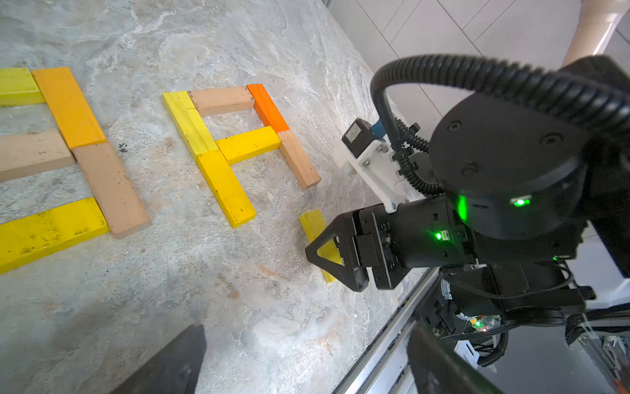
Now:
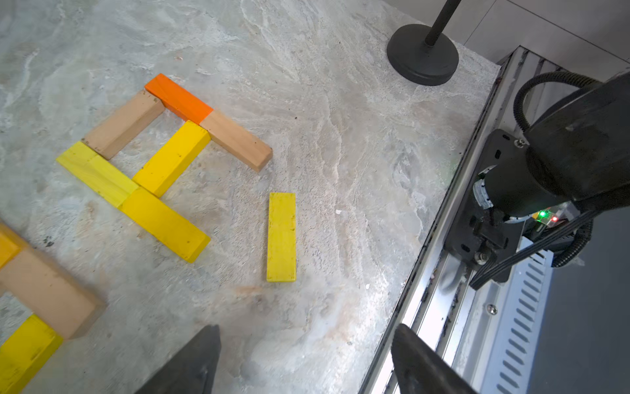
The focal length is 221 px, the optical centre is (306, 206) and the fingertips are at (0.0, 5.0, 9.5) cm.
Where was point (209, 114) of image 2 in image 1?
[286, 131]
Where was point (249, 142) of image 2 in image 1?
[307, 166]
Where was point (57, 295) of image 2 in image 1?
[121, 193]
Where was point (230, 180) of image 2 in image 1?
[282, 184]
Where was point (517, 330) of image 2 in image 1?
out of view
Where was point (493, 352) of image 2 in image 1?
out of view
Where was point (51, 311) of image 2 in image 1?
[110, 203]
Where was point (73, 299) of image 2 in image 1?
[133, 204]
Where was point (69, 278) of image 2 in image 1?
[132, 186]
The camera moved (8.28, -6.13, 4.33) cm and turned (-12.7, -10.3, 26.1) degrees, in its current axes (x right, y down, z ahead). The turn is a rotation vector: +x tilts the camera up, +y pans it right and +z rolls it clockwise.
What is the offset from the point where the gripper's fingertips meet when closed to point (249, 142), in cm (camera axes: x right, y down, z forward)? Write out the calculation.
Match in image 1: (307, 166)
Lens distortion: small
Without the rotation = (307, 166) rotated by (12.7, 10.3, -26.1) degrees = (316, 108)
Disparity in x = 316 - 249 = 67 px
Pixels from centre = 316 - 306 = 10 px
Depth = (focal length · move right - pixels from centre · move ahead) / disparity = (221 · 8.28 - 10 · 4.33) / 67 = (1829.88 - 43.3) / 67 = 1786.58 / 67 = 26.7 cm
Right of the camera ≈ -6.9 cm
Down from the camera ≈ -7.2 cm
Offset = (right, down, depth) - fingertips = (-6.9, -7.2, 26.7) - (0.0, 5.0, 9.5) = (-6.9, -12.2, 17.2) cm
Between the fingers? no
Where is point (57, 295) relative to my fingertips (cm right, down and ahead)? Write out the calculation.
Match in image 1: (121, 193)
Lens distortion: small
Without the rotation = (121, 193) rotated by (12.7, 10.3, -26.1) degrees = (181, 215)
Disparity in x = 181 - 57 = 124 px
Pixels from centre = 181 - 306 = -125 px
Depth = (focal length · move right - pixels from centre · move ahead) / disparity = (221 · 8.28 - (-125) · 4.33) / 124 = (1829.88 - (-541.25)) / 124 = 2371.13 / 124 = 19.1 cm
Right of the camera ≈ -21.6 cm
Down from the camera ≈ 7.2 cm
Offset = (right, down, depth) - fingertips = (-21.6, 7.2, 19.1) - (0.0, 5.0, 9.5) = (-21.6, 2.2, 9.6) cm
Between the fingers? no
